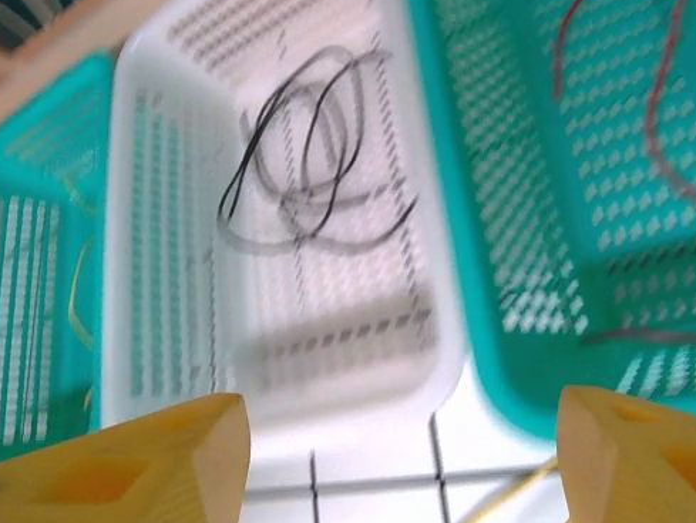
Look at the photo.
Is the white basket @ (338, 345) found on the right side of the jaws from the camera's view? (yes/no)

No.

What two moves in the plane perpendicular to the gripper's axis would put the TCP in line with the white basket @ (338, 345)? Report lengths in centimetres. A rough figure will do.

4cm to the left, then 19cm down.

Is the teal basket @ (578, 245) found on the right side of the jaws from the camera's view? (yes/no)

Yes.

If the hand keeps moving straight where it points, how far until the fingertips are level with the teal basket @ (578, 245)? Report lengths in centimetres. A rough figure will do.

About 22cm.

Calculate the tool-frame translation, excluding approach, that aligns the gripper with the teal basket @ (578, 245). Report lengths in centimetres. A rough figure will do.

11cm to the right, then 9cm down.

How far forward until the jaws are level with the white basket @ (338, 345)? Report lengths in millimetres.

About 249mm.

